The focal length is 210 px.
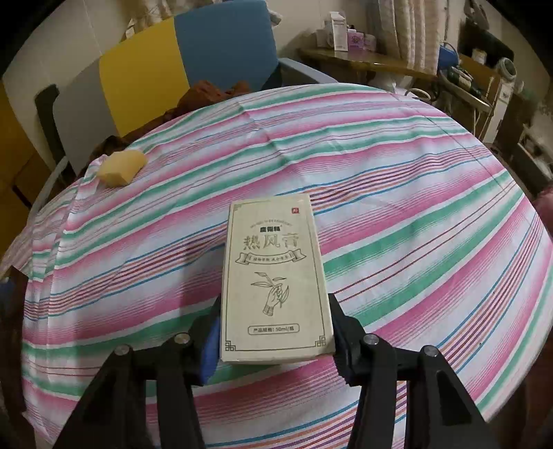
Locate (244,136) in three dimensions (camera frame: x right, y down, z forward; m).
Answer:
(-0.043, -0.148, 0.273)

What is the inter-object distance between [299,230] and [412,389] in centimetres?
9.7

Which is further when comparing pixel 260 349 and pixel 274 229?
pixel 274 229

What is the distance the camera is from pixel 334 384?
10.9 cm

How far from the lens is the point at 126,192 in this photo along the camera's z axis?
247 mm

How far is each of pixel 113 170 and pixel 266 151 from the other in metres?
0.23

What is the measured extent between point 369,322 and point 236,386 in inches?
3.97

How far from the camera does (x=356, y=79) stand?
572 millimetres

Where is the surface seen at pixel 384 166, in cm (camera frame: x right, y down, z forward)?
(12.9, -8.8, 21.6)

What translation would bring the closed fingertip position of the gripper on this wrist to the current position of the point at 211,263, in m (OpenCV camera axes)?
(-0.055, -0.018, 0.043)

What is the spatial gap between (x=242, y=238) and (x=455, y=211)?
228 millimetres

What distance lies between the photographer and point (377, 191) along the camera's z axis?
0.20 meters

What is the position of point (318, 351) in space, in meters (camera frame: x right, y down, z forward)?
(0.018, 0.046, 0.080)

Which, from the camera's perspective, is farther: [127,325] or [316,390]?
[127,325]

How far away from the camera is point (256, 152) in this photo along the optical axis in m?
0.25

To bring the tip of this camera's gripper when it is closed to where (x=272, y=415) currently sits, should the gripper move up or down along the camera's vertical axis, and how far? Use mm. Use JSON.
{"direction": "down", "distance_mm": 75}

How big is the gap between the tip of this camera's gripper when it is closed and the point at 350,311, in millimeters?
54

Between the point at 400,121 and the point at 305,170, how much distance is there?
229mm

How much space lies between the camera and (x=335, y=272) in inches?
6.12

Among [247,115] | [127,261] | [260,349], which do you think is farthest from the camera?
[247,115]

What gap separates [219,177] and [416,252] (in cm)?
21.8

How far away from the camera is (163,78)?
56.7 cm

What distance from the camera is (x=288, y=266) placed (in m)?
0.10

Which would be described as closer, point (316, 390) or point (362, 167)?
point (316, 390)

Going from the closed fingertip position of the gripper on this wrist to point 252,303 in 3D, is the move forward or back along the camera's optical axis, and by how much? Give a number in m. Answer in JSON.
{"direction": "back", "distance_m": 0.036}

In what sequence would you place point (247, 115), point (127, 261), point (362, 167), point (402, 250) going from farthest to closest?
1. point (247, 115)
2. point (362, 167)
3. point (127, 261)
4. point (402, 250)

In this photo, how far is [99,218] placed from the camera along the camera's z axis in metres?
0.23
